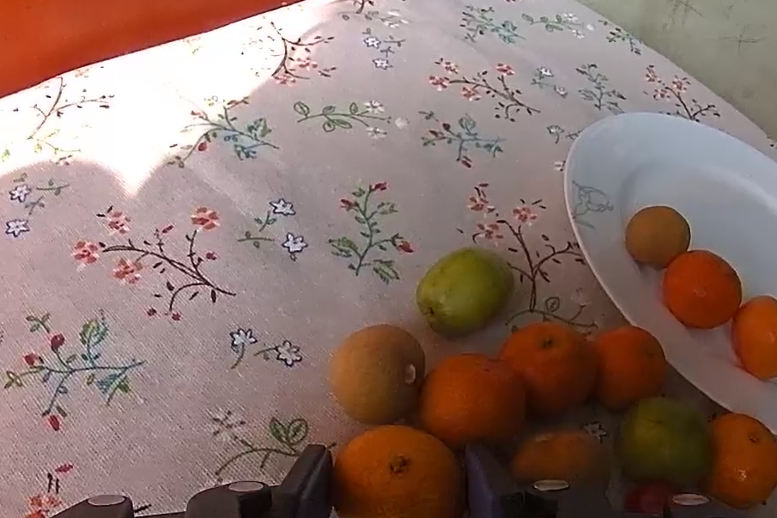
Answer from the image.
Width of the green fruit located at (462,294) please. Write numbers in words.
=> three centimetres
